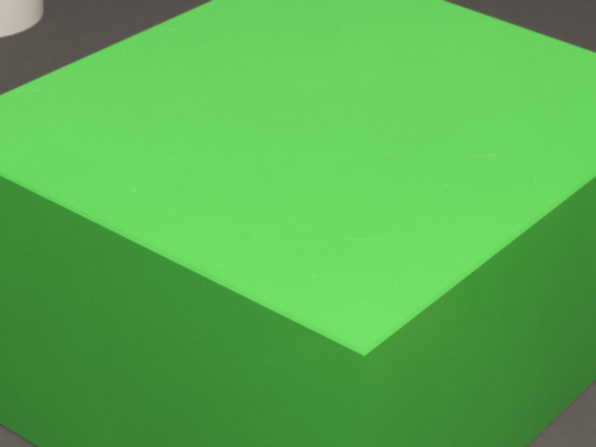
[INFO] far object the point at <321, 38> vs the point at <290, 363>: the point at <321, 38>
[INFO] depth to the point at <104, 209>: 38.9 centimetres
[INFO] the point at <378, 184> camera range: 40.7 centimetres
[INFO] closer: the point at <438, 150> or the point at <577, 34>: the point at <438, 150>
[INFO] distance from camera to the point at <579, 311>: 44.9 centimetres
